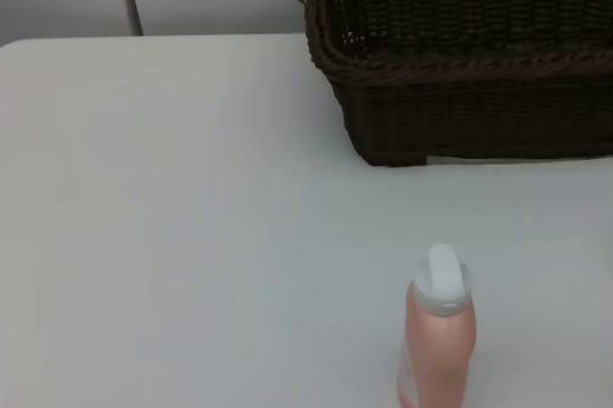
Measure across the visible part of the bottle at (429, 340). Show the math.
Physical size ≈ 3.4 cm
Endpoints: (405, 338), (474, 345)
Size in the image = √((474 − 405)² + (345 − 338)²) = 69 px
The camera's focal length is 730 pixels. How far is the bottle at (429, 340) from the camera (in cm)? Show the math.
Distance = focal length × physical size ÷ size in the image = 730 × 3.4 ÷ 69 = 36.0 cm
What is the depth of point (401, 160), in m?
0.532
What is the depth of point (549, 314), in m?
0.458
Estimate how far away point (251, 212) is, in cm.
50.6
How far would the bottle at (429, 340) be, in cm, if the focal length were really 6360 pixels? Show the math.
Distance = focal length × physical size ÷ size in the image = 6360 × 3.4 ÷ 69 = 313.4 cm
